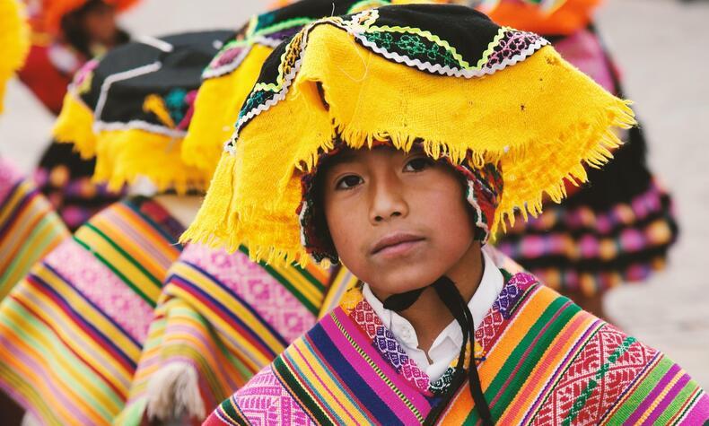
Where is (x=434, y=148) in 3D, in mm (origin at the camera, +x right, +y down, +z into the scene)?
(144, -116, 2094)

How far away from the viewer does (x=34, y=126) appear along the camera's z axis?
423 inches

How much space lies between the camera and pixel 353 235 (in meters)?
2.20

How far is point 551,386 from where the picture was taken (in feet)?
7.18

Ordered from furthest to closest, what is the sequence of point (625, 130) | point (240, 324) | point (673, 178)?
point (673, 178) > point (625, 130) > point (240, 324)

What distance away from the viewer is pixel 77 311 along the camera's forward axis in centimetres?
348

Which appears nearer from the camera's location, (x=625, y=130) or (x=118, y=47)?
(x=118, y=47)

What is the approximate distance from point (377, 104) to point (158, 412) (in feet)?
3.79

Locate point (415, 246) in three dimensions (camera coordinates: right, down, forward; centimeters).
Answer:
(11, 6, 215)

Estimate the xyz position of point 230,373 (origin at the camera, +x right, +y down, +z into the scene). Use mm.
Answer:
(-334, 431, 3137)

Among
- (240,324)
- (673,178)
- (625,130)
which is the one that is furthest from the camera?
(673,178)

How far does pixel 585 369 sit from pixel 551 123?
1.52ft

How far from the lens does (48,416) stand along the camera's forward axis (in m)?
3.39

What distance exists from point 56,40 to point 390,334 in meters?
4.04

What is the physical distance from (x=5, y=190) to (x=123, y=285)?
2.79ft

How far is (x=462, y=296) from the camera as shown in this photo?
229 centimetres

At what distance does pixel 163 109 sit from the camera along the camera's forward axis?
3.21m

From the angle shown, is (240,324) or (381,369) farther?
(240,324)

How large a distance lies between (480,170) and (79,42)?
4.10 meters

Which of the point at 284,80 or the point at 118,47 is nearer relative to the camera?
the point at 284,80

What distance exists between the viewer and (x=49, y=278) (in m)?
3.58

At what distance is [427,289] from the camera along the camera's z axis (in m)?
2.30

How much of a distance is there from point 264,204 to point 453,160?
0.38m
